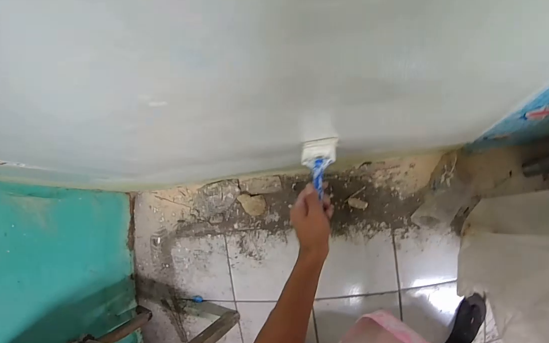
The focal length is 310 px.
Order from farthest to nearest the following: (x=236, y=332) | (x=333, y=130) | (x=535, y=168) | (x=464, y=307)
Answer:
1. (x=236, y=332)
2. (x=464, y=307)
3. (x=535, y=168)
4. (x=333, y=130)

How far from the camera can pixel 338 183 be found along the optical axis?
102.1 cm

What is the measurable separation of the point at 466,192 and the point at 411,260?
11.60 inches

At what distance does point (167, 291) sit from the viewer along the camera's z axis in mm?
1250

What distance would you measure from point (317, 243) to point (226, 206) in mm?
713

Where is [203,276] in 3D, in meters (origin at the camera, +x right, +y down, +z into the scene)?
(-0.295, 0.421, 1.175)

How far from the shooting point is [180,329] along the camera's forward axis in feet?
3.959

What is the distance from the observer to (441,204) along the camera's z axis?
2.690ft

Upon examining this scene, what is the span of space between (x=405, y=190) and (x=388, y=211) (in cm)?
9.0

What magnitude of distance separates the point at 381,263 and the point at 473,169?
0.442m

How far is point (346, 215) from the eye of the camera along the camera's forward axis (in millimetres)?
1010

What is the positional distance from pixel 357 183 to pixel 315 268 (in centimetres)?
57.7

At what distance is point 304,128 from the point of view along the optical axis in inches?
22.61

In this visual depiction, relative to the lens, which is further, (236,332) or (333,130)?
(236,332)

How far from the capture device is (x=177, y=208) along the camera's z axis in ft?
4.071

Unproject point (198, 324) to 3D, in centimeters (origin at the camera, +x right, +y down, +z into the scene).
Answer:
(-34.7, 64.9, 118.1)

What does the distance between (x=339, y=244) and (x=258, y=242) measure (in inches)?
11.63

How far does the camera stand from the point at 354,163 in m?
1.006

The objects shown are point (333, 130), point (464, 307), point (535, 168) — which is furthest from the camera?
point (464, 307)

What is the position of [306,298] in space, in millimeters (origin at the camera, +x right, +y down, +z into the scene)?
(48, 209, 474)

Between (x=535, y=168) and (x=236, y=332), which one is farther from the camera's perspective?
(x=236, y=332)

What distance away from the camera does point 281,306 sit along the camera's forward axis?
0.466m
